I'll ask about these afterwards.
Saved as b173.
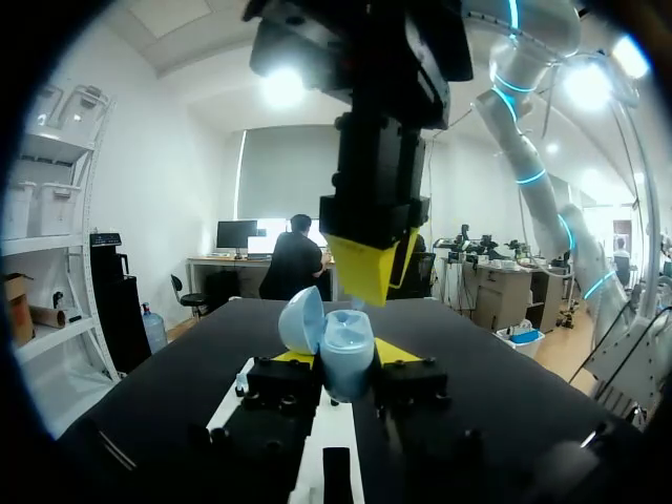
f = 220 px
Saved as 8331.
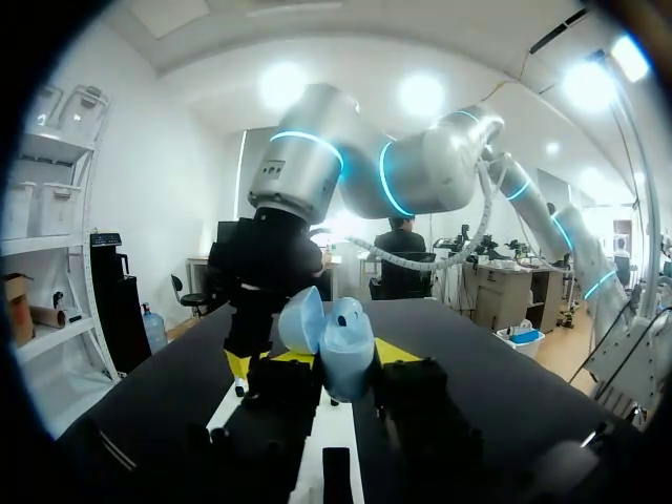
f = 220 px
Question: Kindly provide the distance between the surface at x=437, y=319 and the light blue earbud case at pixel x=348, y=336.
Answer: 1.6 ft

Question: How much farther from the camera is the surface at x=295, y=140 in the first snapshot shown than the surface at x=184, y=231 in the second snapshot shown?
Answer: 2.2 ft

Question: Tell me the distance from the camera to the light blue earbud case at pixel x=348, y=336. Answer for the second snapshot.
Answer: 0.3 ft

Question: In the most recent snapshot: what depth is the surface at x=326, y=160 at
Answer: 0.7 ft

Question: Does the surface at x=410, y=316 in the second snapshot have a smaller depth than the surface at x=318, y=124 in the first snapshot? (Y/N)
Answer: Y

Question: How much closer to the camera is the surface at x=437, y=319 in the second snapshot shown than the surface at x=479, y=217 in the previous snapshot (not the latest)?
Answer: 7.5 ft

